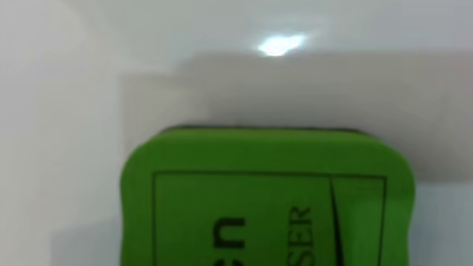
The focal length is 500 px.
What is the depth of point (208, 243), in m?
0.096
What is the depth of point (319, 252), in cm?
9.6
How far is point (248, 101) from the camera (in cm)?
12.1
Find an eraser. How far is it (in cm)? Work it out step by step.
Location: (265, 249)
Edges: (121, 248), (407, 248)
Size in pixels = 407 - 121 = 286 px
Real size ≈ 5.5 cm
Depth = focal length × real size / size in pixels = 500 × 5.5 / 286 = 9.6 cm
